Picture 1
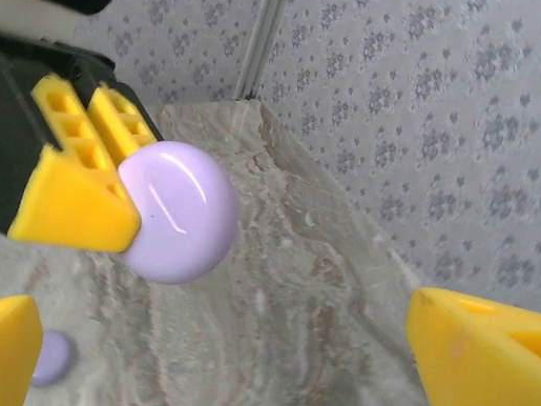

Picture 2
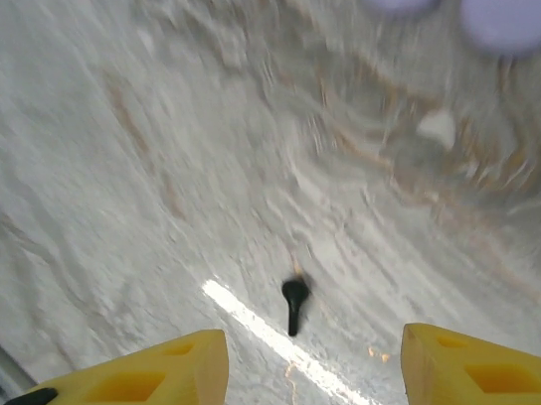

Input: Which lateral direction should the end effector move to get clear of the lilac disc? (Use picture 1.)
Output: right
